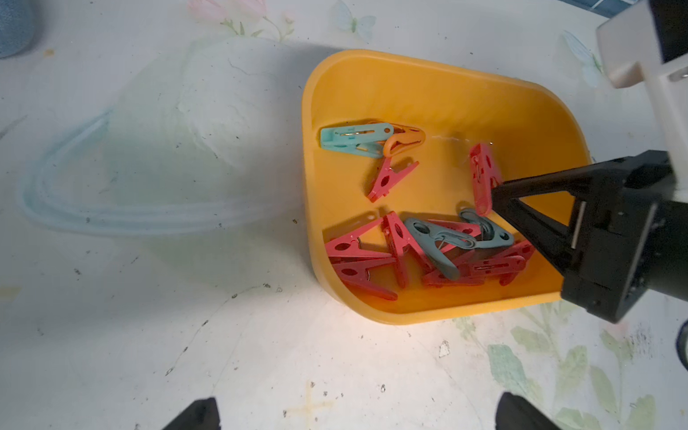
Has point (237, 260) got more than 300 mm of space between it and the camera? no
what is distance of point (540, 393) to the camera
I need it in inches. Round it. approximately 10 in
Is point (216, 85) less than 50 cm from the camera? yes
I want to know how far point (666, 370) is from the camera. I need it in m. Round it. approximately 0.31 m
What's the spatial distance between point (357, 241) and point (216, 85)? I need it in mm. approximately 152 mm
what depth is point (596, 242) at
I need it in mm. approximately 140 mm
